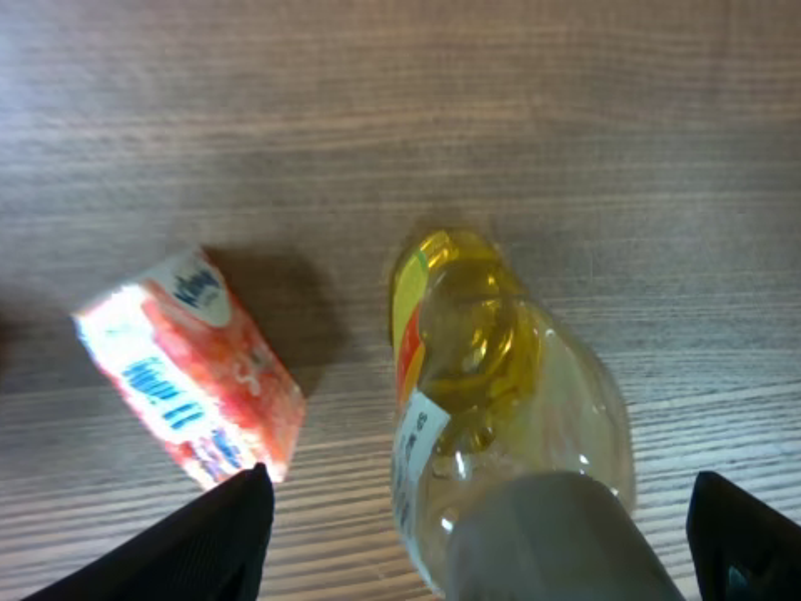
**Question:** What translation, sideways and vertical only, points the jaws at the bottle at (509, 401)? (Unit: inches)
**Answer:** 0.2 inches right; 0.6 inches up

